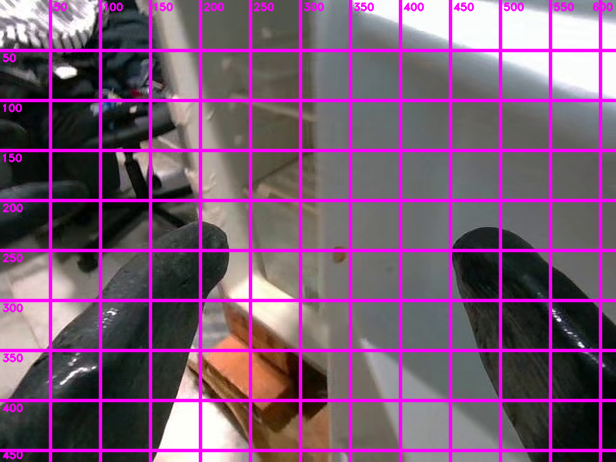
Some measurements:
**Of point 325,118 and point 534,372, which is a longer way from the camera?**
point 325,118

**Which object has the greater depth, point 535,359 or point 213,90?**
point 213,90

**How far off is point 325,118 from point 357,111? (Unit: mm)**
17 mm

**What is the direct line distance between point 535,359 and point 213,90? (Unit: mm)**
623 mm

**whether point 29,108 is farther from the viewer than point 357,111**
yes

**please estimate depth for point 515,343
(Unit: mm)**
74 mm

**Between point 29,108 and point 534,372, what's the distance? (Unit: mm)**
1216 mm

